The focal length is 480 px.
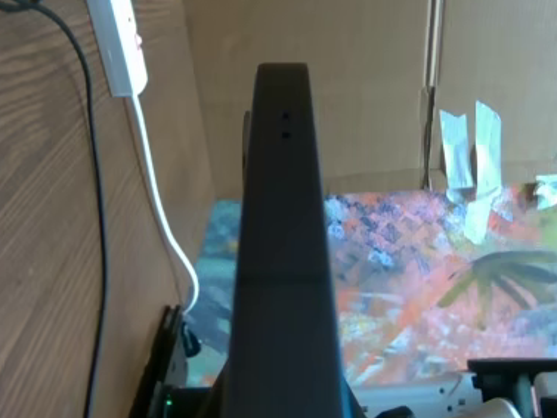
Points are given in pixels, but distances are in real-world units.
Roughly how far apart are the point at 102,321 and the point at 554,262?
1.032 m

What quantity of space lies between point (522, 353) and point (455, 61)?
2.619ft

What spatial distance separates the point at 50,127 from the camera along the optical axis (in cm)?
37.3

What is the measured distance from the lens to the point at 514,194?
101.3 centimetres

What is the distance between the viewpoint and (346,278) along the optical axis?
1125 millimetres

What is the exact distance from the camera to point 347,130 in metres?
0.946

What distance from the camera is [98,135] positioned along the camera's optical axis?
456 millimetres

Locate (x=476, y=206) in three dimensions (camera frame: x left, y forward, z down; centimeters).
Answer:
(-42.8, 102.7, -0.7)

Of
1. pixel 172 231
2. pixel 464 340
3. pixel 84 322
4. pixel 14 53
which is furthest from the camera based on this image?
pixel 464 340

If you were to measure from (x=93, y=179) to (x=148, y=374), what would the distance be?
23.4cm

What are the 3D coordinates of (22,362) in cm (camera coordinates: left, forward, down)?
(17.0, 32.4, 10.2)

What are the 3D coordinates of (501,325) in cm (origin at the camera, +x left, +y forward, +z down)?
(-55.9, 119.1, 29.2)

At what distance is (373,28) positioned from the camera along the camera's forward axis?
853mm

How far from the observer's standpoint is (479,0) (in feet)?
2.712

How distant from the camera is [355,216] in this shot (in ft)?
3.427

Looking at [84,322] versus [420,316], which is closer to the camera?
[84,322]

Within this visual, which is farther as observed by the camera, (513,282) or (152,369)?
(513,282)

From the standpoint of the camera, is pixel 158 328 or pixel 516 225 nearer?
pixel 158 328

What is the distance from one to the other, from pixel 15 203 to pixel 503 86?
866 mm

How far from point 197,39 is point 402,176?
48.8 cm

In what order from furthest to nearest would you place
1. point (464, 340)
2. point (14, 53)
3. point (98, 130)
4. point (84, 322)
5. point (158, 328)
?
point (464, 340) → point (158, 328) → point (98, 130) → point (84, 322) → point (14, 53)

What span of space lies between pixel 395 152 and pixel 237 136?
0.320 m

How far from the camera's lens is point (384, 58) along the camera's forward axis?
877 millimetres
